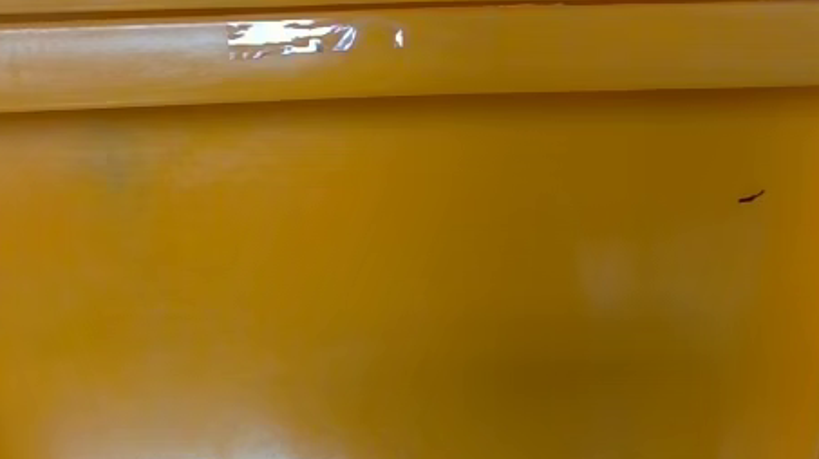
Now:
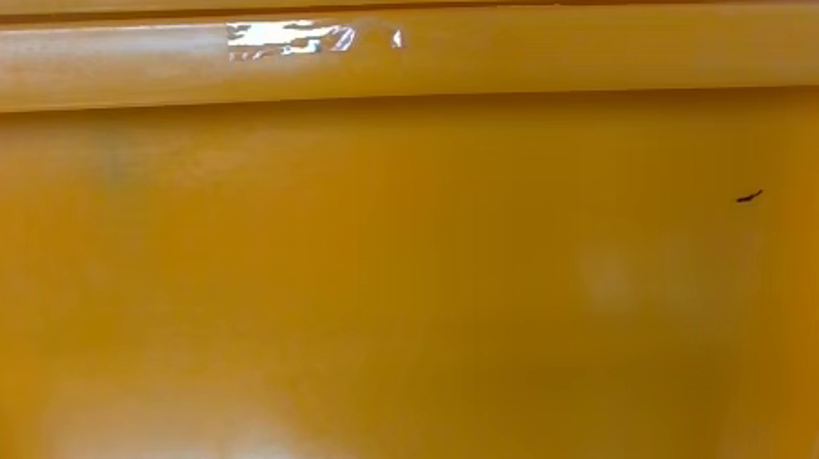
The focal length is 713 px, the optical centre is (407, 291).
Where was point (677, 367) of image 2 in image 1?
[678, 368]
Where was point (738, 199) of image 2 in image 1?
[740, 199]
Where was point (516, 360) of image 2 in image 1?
[516, 361]
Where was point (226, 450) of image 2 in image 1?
[226, 452]
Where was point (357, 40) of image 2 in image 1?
[358, 40]
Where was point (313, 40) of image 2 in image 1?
[314, 39]
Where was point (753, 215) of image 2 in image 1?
[754, 216]
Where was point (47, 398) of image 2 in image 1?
[46, 399]
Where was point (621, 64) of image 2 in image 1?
[624, 64]
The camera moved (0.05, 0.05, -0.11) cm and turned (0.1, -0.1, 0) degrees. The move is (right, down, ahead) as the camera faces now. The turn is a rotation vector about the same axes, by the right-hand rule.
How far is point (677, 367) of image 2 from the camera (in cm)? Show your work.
In image 1: (678, 368)
Lens distortion: small
Corrected for the turn = (678, 368) rotated by (-0.1, 0.1, 0) degrees = (679, 369)
Shift in x = 679 - 677 = 2 px, too small to triangulate
Depth by eye ≈ 23.1 cm
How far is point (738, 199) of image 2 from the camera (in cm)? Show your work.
In image 1: (740, 199)
Lens distortion: small
Corrected for the turn = (740, 199) rotated by (-0.1, 0.1, 0) degrees = (741, 200)
Shift in x = 741 - 738 = 3 px, too small to triangulate
Depth by eye ≈ 21.0 cm
